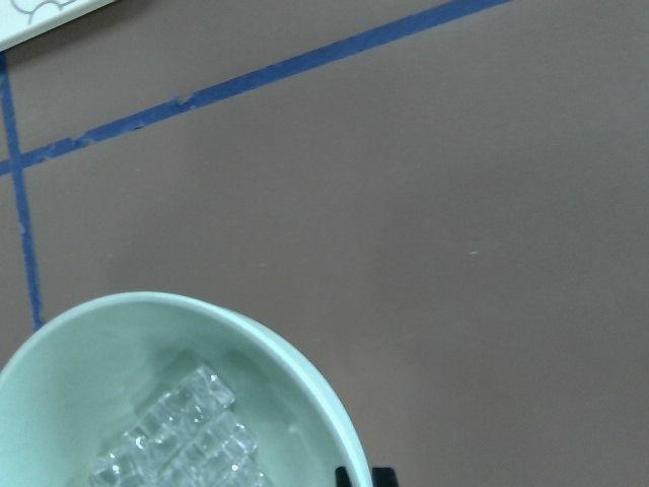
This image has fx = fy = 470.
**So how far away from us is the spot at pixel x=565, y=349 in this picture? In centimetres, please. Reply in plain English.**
22.6 cm, roughly.

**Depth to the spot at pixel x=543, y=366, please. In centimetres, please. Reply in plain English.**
Approximately 22.9 cm.

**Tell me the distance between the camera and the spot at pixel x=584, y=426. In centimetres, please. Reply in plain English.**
Depth: 22.3 cm.

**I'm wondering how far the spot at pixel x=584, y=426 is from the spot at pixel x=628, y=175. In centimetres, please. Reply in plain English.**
Around 12.1 cm, point to point.

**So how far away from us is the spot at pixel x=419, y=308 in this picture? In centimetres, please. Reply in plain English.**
24.5 cm, roughly.

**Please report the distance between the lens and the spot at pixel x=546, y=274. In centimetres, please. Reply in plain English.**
Somewhere near 22.9 cm.

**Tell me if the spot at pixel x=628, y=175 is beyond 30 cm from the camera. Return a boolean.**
false

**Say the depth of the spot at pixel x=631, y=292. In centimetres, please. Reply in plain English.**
Depth: 21.9 cm.

